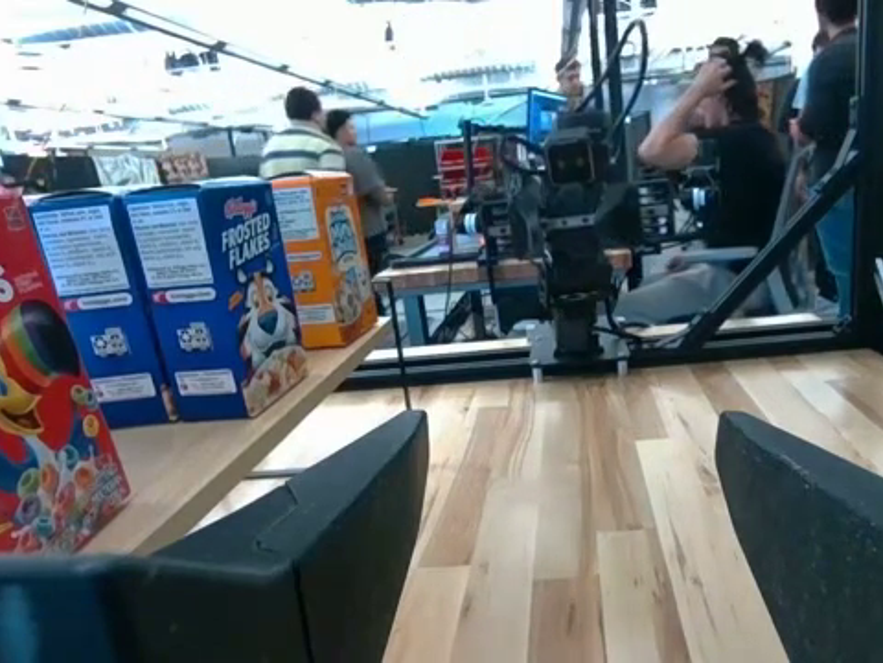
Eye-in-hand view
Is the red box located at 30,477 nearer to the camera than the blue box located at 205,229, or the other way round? the red box
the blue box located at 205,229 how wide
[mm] about 77 millimetres
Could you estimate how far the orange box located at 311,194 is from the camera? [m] about 0.378 metres
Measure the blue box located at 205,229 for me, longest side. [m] about 0.119 metres
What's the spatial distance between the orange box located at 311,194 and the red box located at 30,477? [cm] about 23.2 centimetres
